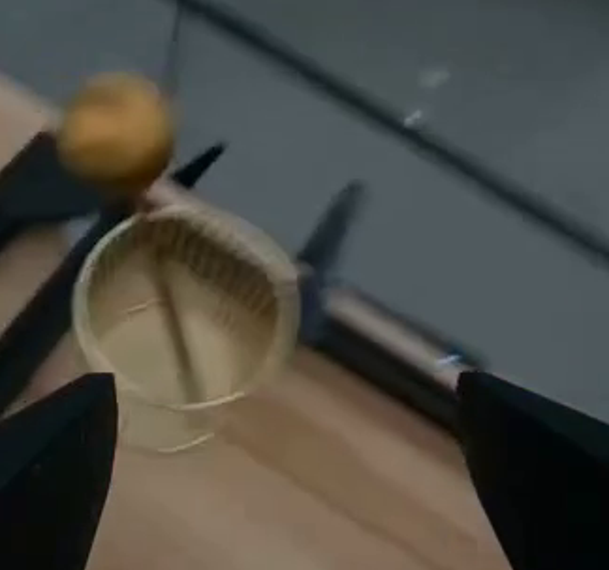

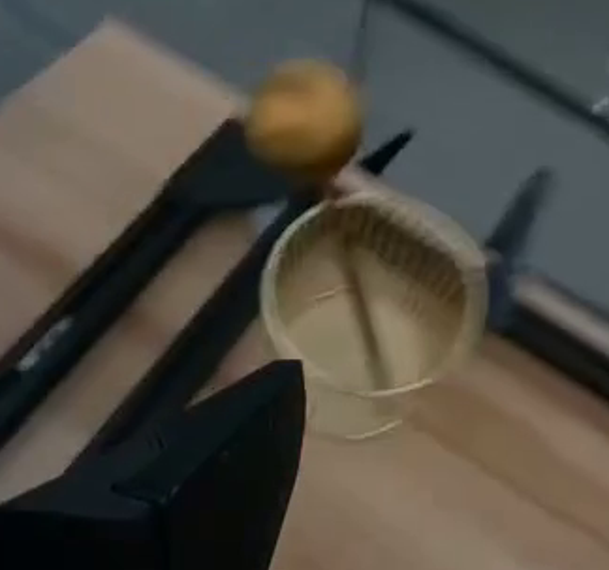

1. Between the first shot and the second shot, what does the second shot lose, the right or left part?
right
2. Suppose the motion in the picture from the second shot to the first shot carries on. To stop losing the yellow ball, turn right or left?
left
